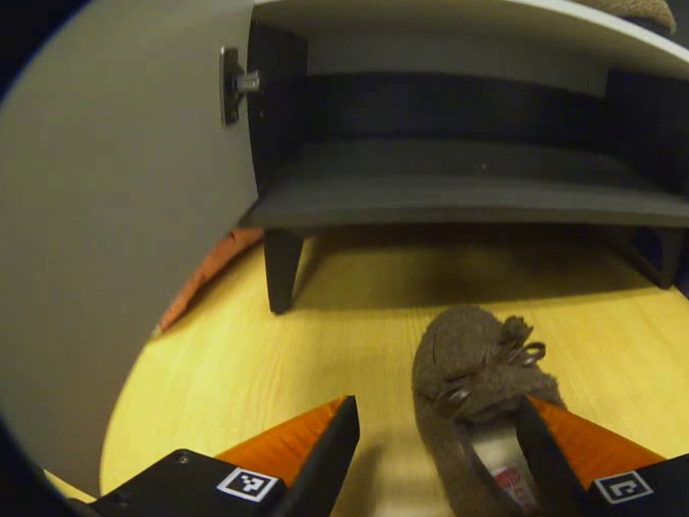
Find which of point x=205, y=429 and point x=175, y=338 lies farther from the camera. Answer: Point x=175, y=338.
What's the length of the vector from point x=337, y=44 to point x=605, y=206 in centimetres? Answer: 41.1 cm.
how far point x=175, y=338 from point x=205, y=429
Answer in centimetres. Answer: 12.3 cm.
